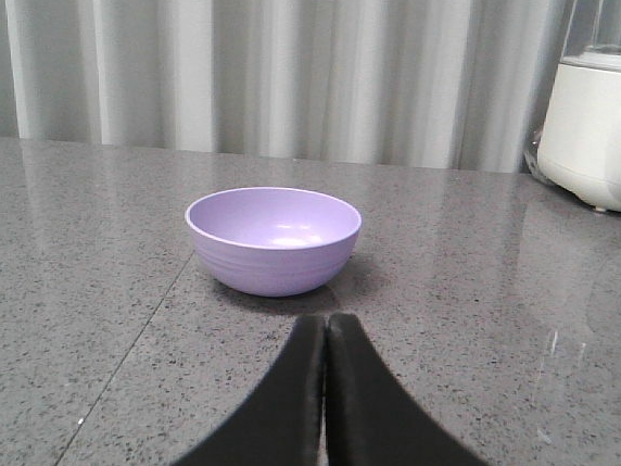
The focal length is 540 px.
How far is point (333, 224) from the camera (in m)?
0.46
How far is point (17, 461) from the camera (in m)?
0.25
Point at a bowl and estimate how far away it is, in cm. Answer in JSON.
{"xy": [313, 234], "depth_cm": 46.7}
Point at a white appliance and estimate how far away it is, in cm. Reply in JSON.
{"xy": [607, 145], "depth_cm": 61.9}
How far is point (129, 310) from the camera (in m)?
0.38
